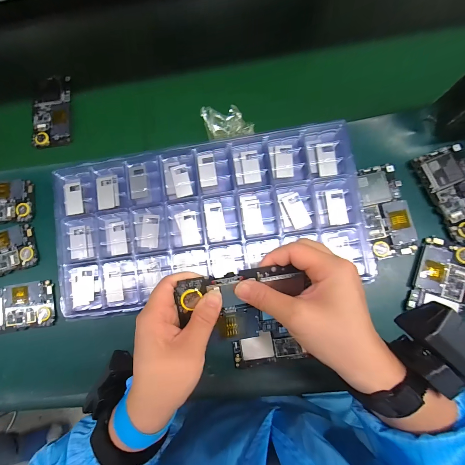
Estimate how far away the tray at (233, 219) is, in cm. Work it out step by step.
Edges: (57, 240), (359, 198)
Actual span ~ 40.8 cm
Span in pixels = sqrt((359 - 57)**2 + (240 - 198)**2) = 305 px
Focal length ~ 250 px
Distance = focal length * actual span / span in pixels = 250 * 40.8 / 305 = 33.4 cm
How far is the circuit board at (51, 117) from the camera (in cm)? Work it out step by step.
Edges: (51, 77), (51, 147)
Actual span ~ 11.5 cm
Span in pixels = 147 - 77 = 70 px
Distance = focal length * actual span / span in pixels = 250 * 11.5 / 70 = 41.1 cm
